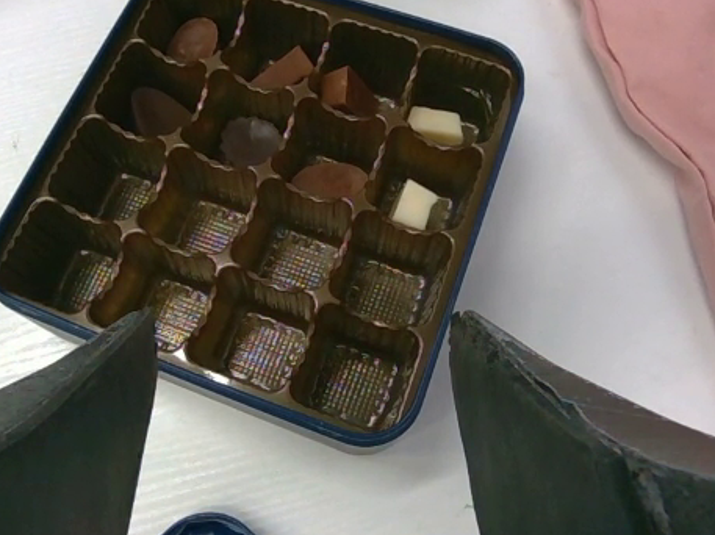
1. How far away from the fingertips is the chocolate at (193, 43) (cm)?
23.5 cm
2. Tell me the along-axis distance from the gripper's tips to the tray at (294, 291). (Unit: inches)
3.1 in
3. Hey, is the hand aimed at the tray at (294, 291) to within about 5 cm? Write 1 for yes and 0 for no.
0
